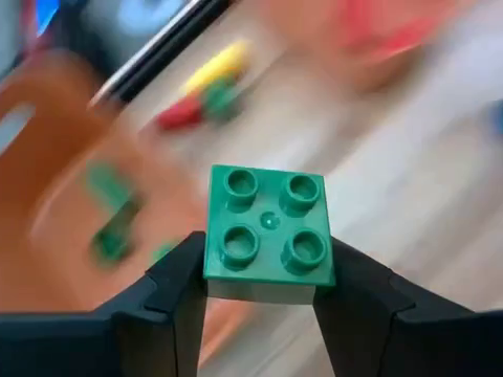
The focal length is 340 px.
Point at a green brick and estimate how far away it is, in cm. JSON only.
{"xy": [267, 261], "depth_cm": 8.2}
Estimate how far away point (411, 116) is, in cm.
33.4
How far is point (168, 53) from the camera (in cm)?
40.0
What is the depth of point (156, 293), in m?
0.07
